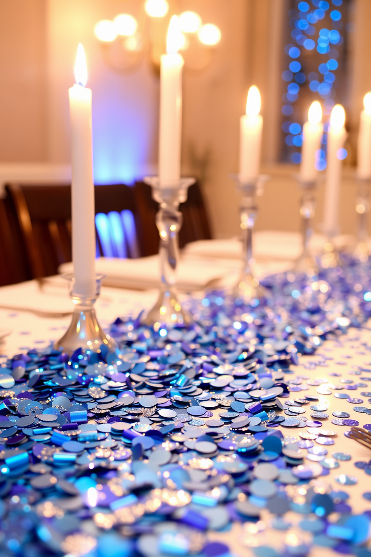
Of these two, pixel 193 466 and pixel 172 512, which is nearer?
pixel 172 512

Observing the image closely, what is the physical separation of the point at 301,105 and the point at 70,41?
6.74ft

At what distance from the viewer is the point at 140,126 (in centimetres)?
405

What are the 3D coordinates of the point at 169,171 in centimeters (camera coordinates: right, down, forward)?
(-2, -16, 84)

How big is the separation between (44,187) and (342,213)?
113 inches

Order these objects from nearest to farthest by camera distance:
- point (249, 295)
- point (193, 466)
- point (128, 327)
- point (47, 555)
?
point (47, 555) < point (193, 466) < point (128, 327) < point (249, 295)

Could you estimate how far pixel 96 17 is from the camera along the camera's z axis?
341 cm

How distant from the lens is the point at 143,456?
0.48m

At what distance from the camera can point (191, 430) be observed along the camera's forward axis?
521 mm

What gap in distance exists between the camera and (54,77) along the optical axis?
3.12m

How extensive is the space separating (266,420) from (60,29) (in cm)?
308

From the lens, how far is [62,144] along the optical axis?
128 inches

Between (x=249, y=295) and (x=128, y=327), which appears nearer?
(x=128, y=327)

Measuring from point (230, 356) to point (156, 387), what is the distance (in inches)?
5.7

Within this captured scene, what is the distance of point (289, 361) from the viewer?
2.44ft

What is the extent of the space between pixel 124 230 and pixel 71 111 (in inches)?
50.7

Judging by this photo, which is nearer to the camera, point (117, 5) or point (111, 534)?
point (111, 534)

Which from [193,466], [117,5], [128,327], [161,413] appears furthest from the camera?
[117,5]

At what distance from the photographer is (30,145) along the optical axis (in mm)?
3117

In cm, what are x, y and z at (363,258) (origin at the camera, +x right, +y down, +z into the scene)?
(49, -6, 156)

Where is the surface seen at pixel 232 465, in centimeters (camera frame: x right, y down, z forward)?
(4, 15, 45)

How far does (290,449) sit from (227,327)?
0.43 meters

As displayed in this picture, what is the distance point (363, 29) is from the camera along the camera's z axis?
13.3ft
